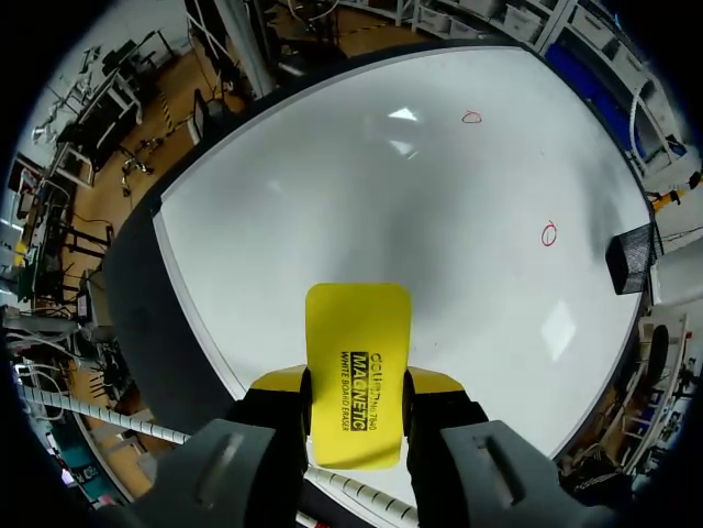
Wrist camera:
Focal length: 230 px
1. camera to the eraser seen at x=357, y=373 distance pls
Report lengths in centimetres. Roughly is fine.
~9 centimetres
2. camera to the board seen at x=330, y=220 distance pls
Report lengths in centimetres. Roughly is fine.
~19 centimetres
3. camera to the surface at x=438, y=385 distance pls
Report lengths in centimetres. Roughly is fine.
~8 centimetres
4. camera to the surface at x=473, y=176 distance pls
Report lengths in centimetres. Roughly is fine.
~20 centimetres
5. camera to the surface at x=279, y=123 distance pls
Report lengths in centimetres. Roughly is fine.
~21 centimetres
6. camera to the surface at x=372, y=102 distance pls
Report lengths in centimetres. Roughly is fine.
~21 centimetres
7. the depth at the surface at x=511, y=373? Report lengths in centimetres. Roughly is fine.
~17 centimetres
